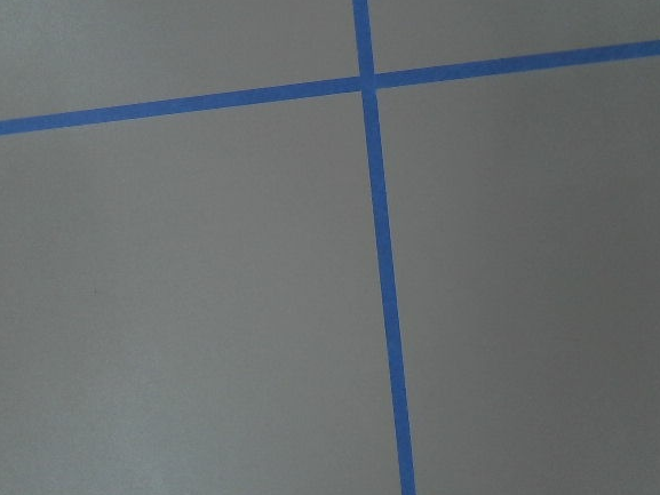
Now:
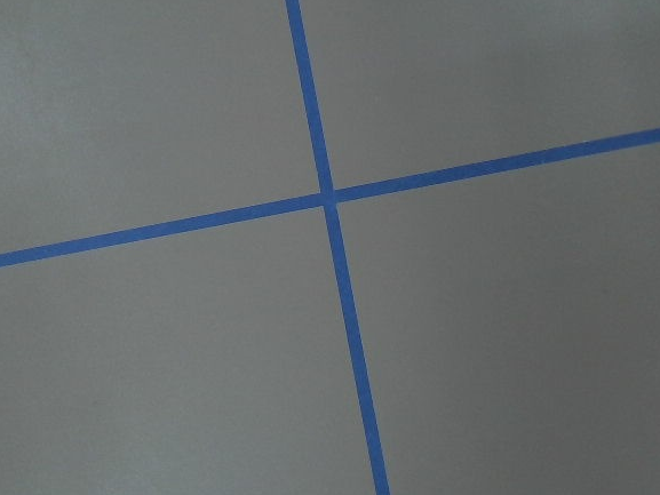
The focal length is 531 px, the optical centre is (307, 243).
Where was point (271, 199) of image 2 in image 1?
[303, 79]
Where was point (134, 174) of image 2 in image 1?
[149, 40]
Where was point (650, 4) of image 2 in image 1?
out of view
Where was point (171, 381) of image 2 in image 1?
[179, 274]
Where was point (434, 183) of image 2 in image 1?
[487, 74]
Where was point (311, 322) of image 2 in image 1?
[337, 221]
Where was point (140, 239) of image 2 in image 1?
[152, 115]
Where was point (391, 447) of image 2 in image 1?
[413, 359]
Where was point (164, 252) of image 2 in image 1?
[178, 131]
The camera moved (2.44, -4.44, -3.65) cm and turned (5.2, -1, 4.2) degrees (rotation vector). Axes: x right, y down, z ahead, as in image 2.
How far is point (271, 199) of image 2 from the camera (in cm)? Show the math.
Same point in image 1: (303, 79)
Lens distortion: small
Without the rotation = (303, 79) rotated by (-5.2, 1, -4.2) degrees = (302, 131)
Parallax in y = 131 − 199 = -68 px
Pixels from centre = 131 − 243 = -112 px
Depth = (focal length × move down − pixels from centre × move ahead) / parallax = (531 × (-4.44) − (-112) × (-3.65)) / (-68) = (-2357.64 − 408.8) / (-68) = -2766.44 / (-68) = 40.7 cm
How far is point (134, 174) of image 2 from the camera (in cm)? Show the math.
Same point in image 1: (149, 40)
Lens distortion: small
Without the rotation = (149, 40) rotated by (-5.2, 1, -4.2) degrees = (151, 106)
Parallax in y = 106 − 174 = -68 px
Pixels from centre = 106 − 243 = -137 px
Depth = (focal length × move down − pixels from centre × move ahead) / parallax = (531 × (-4.44) − (-137) × (-3.65)) / (-68) = (-2357.64 − 500.05) / (-68) = -2857.69 / (-68) = 42.0 cm
